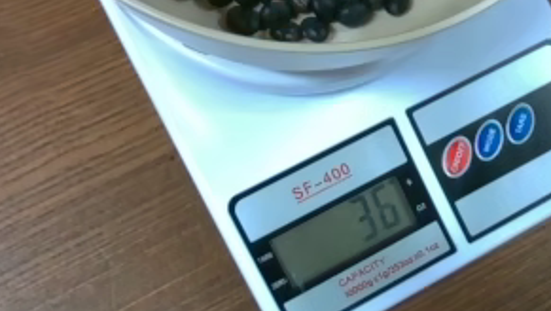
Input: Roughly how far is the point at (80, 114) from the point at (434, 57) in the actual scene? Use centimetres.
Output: 13.5 cm.
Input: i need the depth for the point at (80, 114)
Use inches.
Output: 9.7 in.
